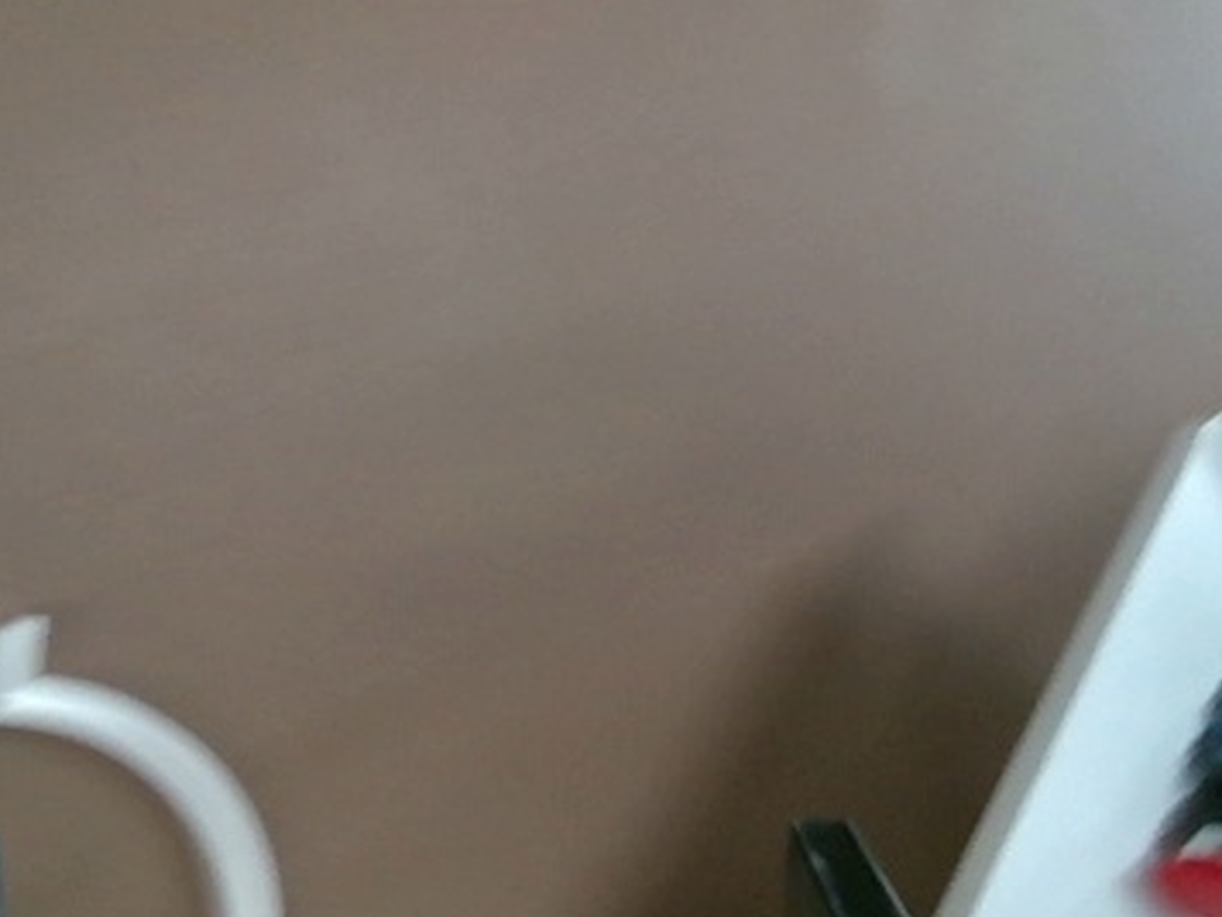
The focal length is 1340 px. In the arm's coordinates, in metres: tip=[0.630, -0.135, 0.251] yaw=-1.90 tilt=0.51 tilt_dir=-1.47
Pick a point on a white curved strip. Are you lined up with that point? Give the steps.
White curved strip: pixel (29, 698)
Going straight down, the gripper lands at: (57, 661)
Error right in the image ≈ -0.008 m
Error up in the image ≈ -0.009 m
Image right, in the arm's axes = (cos(yaw), sin(yaw)) = (cos(-1.90), sin(-1.90)) = (-0.323, -0.946)
Image up, in the arm's axes = (-sin(yaw), cos(yaw)) = (0.946, -0.323)
Move = error right · image right + error up · image up = -0.008 · (-0.323, -0.946) + (-0.009) · (0.946, -0.323) = (-0.006, 0.010) m
Goal = tip + move = (0.630, -0.135) + (-0.006, 0.010) = (0.624, -0.125) m
Length of the move = √((-0.006)² + 0.010²) = 0.012 m
Lined up (within 0.02 m)? 0.012 < 0.02, so yes
